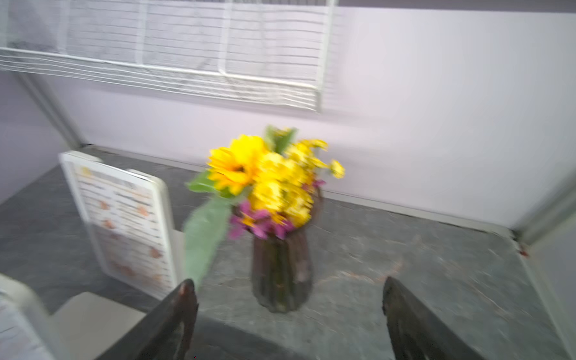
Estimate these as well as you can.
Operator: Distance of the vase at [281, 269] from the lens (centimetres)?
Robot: Estimated at 28.4 cm.
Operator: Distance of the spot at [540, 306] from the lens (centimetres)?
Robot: Estimated at 37.1 cm.
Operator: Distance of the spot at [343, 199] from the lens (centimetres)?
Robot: Estimated at 52.0 cm.
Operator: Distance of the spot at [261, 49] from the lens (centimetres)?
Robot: Estimated at 36.6 cm.
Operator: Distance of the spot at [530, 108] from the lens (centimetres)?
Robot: Estimated at 31.8 cm.
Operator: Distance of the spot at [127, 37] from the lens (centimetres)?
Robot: Estimated at 40.5 cm.
